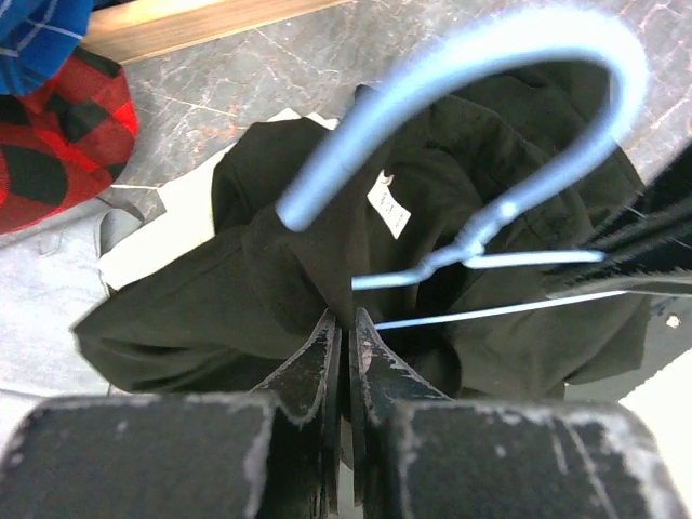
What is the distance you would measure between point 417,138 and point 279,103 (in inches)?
5.92

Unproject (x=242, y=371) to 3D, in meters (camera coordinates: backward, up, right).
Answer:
(-0.260, -0.070, -0.068)

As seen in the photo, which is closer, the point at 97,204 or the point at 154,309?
the point at 154,309

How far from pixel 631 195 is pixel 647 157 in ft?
0.267

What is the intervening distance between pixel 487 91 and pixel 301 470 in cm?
34.9

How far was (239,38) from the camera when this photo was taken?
0.361 meters

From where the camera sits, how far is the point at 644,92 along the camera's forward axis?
38.1cm

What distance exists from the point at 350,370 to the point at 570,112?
32.4 cm

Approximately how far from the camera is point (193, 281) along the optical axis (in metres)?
0.236

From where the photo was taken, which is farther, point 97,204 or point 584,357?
point 97,204

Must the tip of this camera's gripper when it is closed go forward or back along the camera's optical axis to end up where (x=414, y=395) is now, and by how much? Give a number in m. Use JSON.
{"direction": "back", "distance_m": 0.075}

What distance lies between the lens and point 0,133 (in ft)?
0.805

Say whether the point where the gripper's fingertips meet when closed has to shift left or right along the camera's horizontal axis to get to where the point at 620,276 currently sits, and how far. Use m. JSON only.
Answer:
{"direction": "right", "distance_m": 0.095}

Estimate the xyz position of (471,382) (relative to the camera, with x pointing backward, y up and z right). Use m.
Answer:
(-0.287, -0.084, 0.081)

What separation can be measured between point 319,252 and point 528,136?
0.238 meters

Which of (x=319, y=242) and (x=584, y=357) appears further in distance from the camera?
(x=584, y=357)

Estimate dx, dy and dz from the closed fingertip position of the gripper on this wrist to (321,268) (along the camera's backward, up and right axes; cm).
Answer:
(-1.2, 1.5, -0.9)

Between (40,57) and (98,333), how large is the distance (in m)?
0.164

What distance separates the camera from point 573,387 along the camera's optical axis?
0.392m

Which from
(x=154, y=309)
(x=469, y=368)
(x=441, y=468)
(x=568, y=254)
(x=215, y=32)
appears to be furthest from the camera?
(x=215, y=32)

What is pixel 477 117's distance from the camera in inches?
11.07

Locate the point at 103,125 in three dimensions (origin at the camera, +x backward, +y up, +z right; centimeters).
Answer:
(-31.4, 10.0, -18.7)

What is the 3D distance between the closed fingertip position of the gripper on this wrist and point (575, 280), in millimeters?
92

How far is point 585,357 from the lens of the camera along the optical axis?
1.075ft

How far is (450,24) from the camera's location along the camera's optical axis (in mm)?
369

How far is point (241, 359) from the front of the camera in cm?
26.0

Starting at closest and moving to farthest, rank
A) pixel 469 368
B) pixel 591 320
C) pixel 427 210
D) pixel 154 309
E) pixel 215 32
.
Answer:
1. pixel 154 309
2. pixel 427 210
3. pixel 469 368
4. pixel 591 320
5. pixel 215 32
